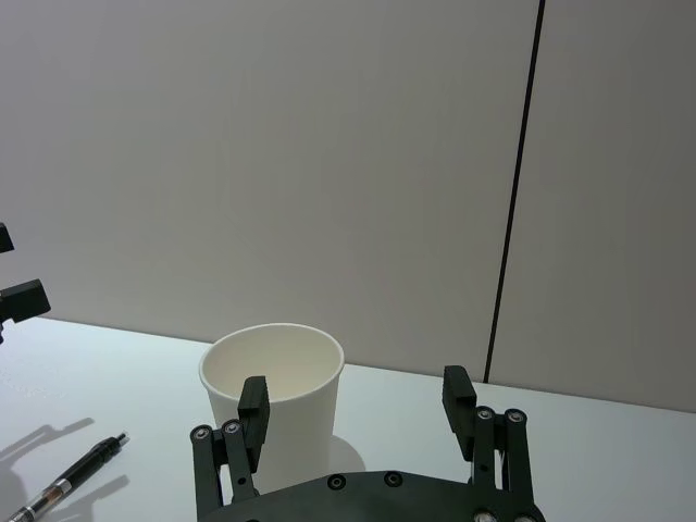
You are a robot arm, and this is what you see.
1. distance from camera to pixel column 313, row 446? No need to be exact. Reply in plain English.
Roughly 240 mm.
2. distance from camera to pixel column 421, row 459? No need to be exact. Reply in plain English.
Roughly 336 mm.
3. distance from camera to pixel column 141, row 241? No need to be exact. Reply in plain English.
Roughly 468 mm.
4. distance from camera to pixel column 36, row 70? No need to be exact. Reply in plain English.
Roughly 423 mm.
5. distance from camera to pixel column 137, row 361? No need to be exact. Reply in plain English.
Roughly 455 mm.
